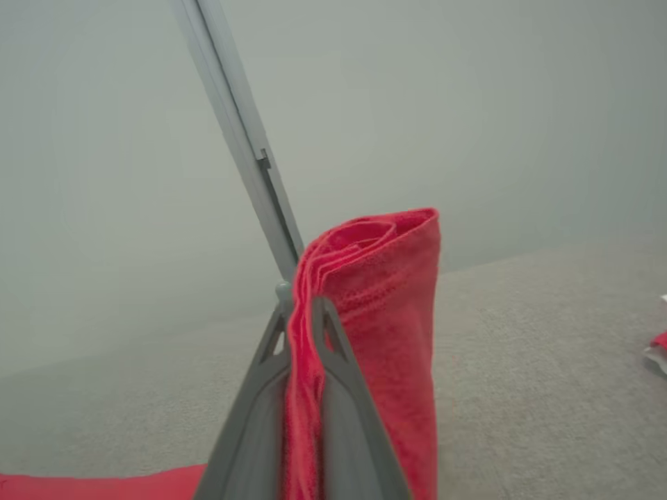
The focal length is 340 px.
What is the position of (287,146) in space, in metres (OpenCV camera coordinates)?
(-0.080, -0.176, 0.592)

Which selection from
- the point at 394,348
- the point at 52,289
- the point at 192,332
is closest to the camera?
the point at 394,348

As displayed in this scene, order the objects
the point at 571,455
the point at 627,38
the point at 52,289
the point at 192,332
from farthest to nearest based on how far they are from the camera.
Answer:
1. the point at 52,289
2. the point at 627,38
3. the point at 192,332
4. the point at 571,455

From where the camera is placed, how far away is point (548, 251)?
0.361m

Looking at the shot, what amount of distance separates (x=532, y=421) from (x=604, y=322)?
0.106m

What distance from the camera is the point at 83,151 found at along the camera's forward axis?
1.911ft

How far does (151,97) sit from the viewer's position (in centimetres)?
55.3

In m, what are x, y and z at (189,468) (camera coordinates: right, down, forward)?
(-0.091, 0.139, 0.197)

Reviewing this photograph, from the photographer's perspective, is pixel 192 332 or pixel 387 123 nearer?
pixel 192 332

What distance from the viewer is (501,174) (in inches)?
24.15

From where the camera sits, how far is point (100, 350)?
775 mm

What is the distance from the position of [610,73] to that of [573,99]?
56 millimetres

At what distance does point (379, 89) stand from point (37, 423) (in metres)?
0.615

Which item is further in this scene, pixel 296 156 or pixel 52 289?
pixel 52 289

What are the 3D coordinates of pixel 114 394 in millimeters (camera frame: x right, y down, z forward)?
(-219, 144, 310)

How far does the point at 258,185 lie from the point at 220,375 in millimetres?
402

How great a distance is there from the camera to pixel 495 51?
53.9 centimetres

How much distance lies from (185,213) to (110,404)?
1.353 feet

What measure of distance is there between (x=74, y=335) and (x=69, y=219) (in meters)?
0.316

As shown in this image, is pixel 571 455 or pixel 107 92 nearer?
pixel 571 455

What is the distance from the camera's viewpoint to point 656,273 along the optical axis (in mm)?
289

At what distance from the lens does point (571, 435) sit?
0.606ft

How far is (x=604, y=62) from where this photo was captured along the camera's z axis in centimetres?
54.5
